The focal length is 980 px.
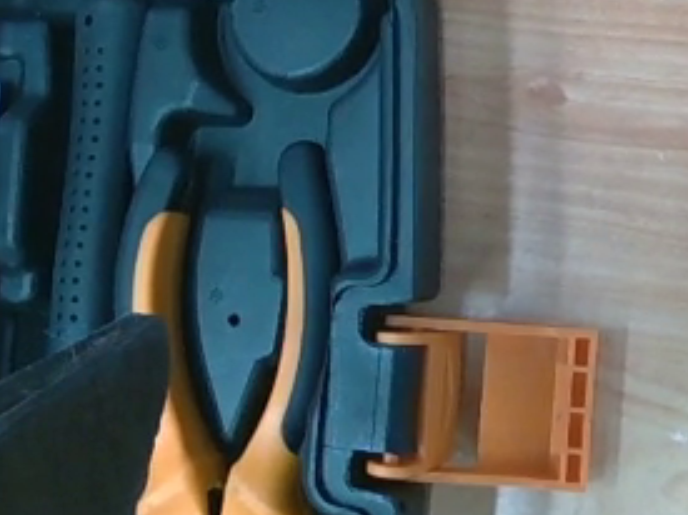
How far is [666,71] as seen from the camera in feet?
0.706

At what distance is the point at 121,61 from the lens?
0.821ft

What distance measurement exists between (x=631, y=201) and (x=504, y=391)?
52mm

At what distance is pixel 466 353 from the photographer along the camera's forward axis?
0.226 metres

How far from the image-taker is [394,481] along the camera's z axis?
208 mm

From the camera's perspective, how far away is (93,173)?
9.88 inches

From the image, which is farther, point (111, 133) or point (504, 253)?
point (111, 133)

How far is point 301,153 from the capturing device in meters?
0.224

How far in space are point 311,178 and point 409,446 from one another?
6.3cm

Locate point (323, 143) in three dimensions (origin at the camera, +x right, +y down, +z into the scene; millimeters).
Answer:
(-4, -26, 224)

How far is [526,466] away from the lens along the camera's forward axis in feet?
0.705

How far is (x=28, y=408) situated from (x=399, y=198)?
0.359ft

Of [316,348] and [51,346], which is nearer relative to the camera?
[316,348]

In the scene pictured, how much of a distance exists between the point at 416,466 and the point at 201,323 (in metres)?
0.064

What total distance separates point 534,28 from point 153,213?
0.100 m

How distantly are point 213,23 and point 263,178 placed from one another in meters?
0.042

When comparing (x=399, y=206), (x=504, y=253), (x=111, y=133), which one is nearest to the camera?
(x=399, y=206)

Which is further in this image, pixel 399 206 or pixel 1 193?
pixel 1 193

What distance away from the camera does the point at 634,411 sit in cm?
21.4

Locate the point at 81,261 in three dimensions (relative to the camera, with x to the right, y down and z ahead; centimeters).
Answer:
(-6.4, 0.1, 25.1)

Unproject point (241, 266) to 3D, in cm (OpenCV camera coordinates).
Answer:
(-2.3, 0.2, 23.3)

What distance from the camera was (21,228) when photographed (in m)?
0.255

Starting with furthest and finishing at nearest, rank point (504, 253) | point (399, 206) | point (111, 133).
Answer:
point (111, 133), point (504, 253), point (399, 206)
